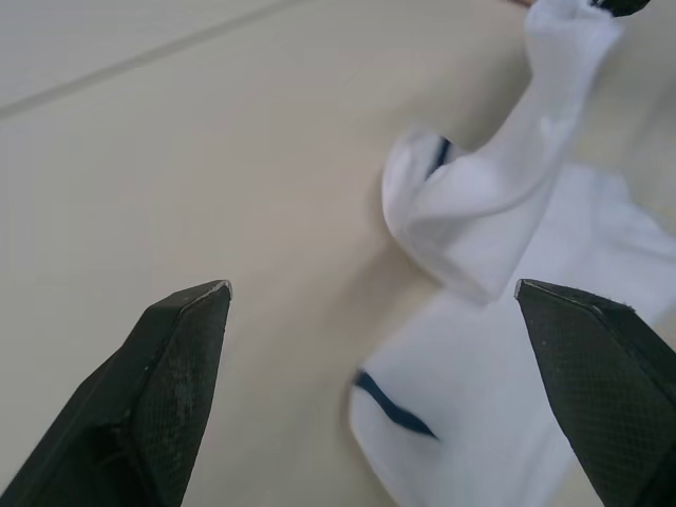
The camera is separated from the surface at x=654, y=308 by 7.9 inches.
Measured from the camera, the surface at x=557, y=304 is 3.3 inches away.
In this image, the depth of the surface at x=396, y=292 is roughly 7.6 inches.
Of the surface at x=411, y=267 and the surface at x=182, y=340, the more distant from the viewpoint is the surface at x=411, y=267.
